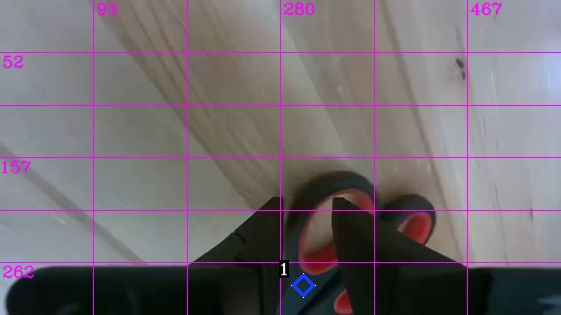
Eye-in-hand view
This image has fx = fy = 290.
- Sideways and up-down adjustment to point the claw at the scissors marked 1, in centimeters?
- left by 0.1 centimeters, down by 4.1 centimeters
